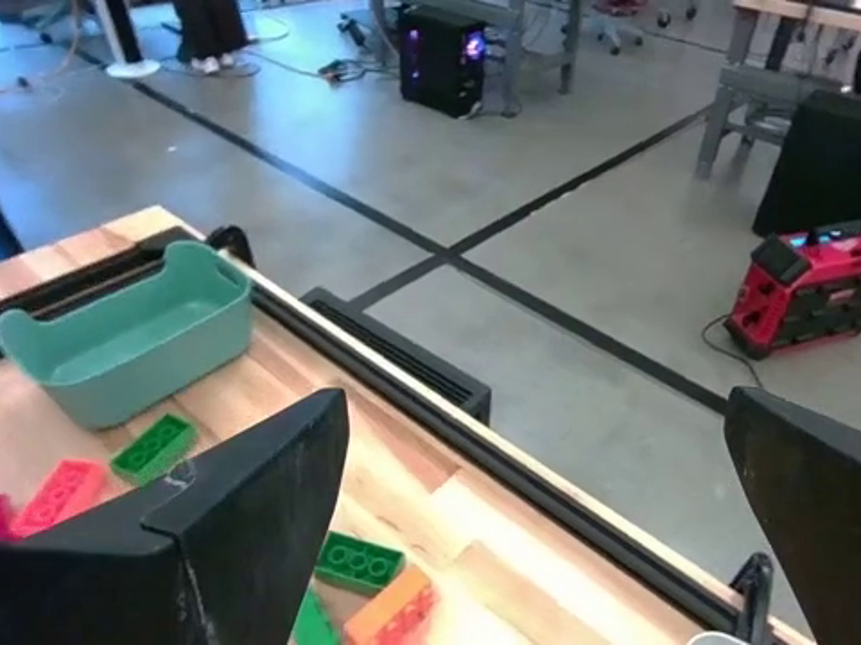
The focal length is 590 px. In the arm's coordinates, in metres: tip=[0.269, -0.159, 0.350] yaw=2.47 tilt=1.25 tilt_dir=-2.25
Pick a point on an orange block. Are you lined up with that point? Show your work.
Orange block: at (413, 601)
Going straight down, the gripper lands: below the image
Gap right in the image ≈ -0.056 m
Gap up in the image ≈ 0.120 m
Image right, in the arm's axes = (cos(yaw), sin(yaw)) = (cos(2.47), sin(2.47)) = (-0.783, 0.622)
Image up, in the arm's axes = (-sin(yaw), cos(yaw)) = (-0.622, -0.783)
Move = gap right × image right + gap up × image up = -0.056 × (-0.783, 0.622) + 0.120 × (-0.622, -0.783) = (-0.031, -0.129) m
Goal = tip + move = (0.269, -0.159) + (-0.031, -0.129) = (0.238, -0.288) m
Distance to move = √((-0.031)² + (-0.129)²) = 0.133 m
Lined up (within 0.02 m)? 0.133 ≥ 0.02, so no
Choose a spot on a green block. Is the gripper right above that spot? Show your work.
Green block: at (361, 565)
Going straight down, the gripper lands: below the image
Gap right in the image ≈ -0.101 m
Gap up in the image ≈ 0.154 m
Image right, in the arm's axes = (cos(yaw), sin(yaw)) = (cos(2.47), sin(2.47)) = (-0.783, 0.622)
Image up, in the arm's axes = (-sin(yaw), cos(yaw)) = (-0.622, -0.783)
Move = gap right × image right + gap up × image up = -0.101 × (-0.783, 0.622) + 0.154 × (-0.622, -0.783) = (-0.017, -0.183) m
Goal = tip + move = (0.269, -0.159) + (-0.017, -0.183) = (0.252, -0.342) m
Distance to move = √((-0.017)² + (-0.183)²) = 0.184 m
Lined up (within 0.02 m)? 0.184 ≥ 0.02, so no
